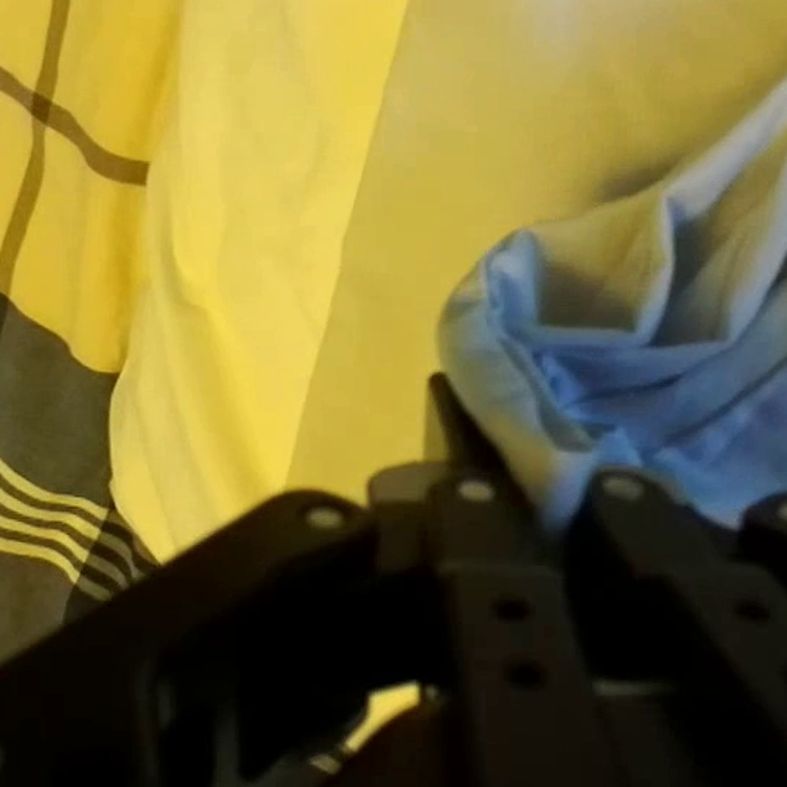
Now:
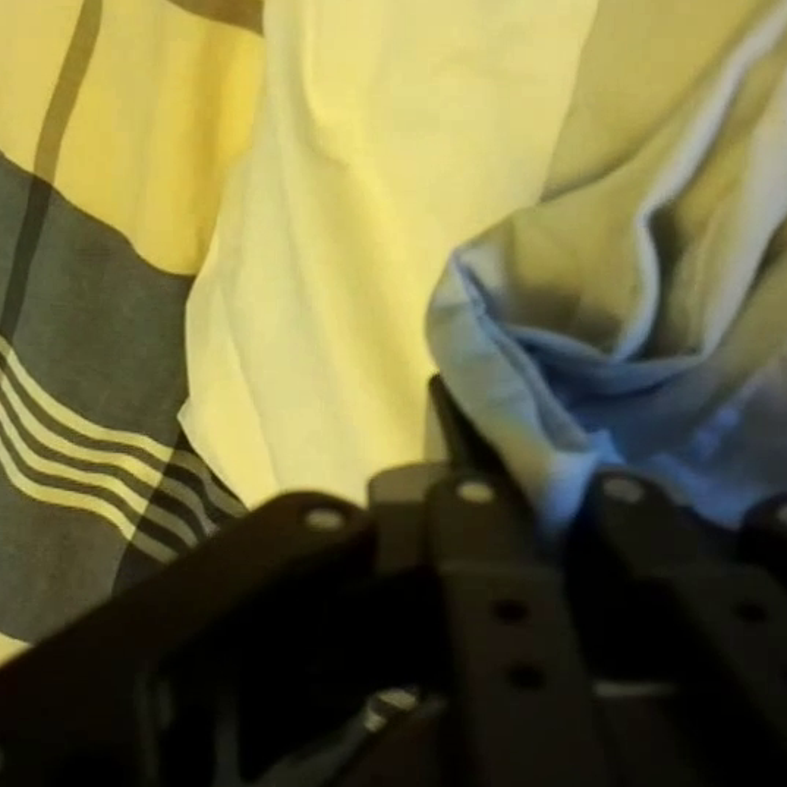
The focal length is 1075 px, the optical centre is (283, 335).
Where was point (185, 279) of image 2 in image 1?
[110, 376]
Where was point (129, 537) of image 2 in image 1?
[75, 580]
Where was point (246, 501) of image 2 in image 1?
[157, 557]
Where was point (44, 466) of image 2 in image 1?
[5, 523]
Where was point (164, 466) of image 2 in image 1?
[101, 523]
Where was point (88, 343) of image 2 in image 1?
[38, 424]
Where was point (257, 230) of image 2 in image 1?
[148, 353]
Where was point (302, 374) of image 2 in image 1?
[182, 462]
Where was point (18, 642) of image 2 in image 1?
out of view
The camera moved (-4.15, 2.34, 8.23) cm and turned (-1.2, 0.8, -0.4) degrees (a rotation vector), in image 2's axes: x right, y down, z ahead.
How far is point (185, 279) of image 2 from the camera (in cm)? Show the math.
In image 1: (110, 376)
Lens distortion: small
With the camera's turn undone = (110, 376) rotated by (1.2, -0.8, 0.4) degrees = (94, 352)
Shift in x = 94 - 185 = -91 px
Pixels from centre = 94 - 283 = -189 px
Depth = (focal length * move right - pixels from centre * move ahead) / shift = (1075 * (-4.15) - (-189) * 8.23) / (-91) = (-4461.25 - (-1555.47)) / (-91) = -2905.78 / (-91) = 31.9 cm
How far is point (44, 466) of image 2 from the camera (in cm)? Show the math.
In image 1: (5, 523)
Lens distortion: small
With the camera's turn undone = (5, 523) rotated by (1.2, -0.8, 0.4) degrees = (-11, 499)
Shift in x = -11 - 44 = -55 px
Pixels from centre = -11 - 283 = -294 px
Depth = (focal length * move right - pixels from centre * move ahead) / shift = (1075 * (-4.15) - (-294) * 8.23) / (-55) = (-4461.25 - (-2419.62)) / (-55) = -2041.63 / (-55) = 37.1 cm
